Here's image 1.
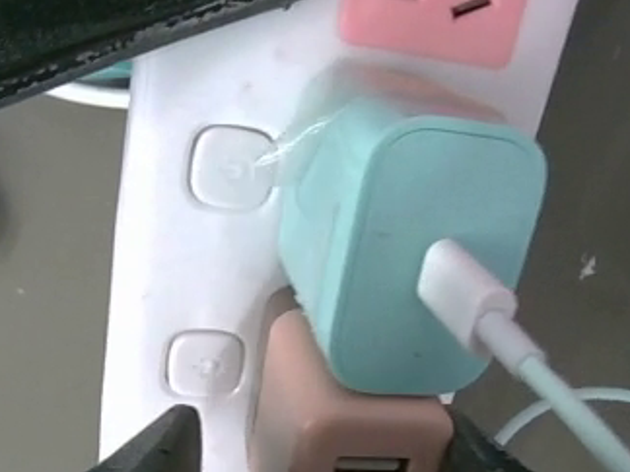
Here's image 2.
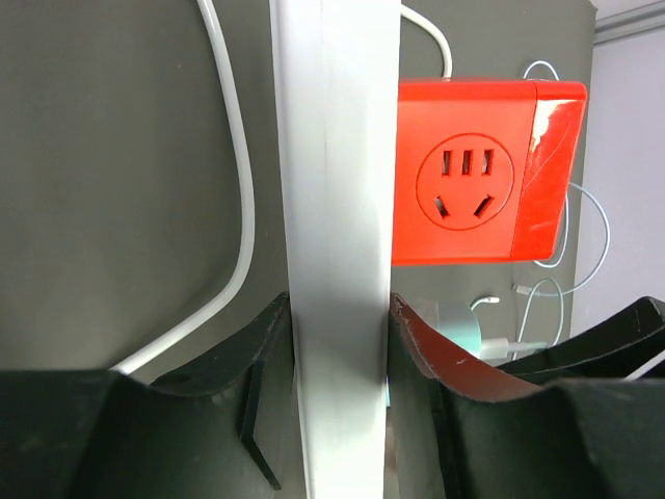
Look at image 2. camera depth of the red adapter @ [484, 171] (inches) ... 5.0
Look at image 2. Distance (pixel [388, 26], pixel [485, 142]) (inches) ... 1.8
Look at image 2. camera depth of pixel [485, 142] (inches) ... 4.8
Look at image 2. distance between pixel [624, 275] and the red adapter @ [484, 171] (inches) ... 24.7
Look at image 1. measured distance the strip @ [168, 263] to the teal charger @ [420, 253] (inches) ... 2.1
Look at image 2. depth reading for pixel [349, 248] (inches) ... 4.3
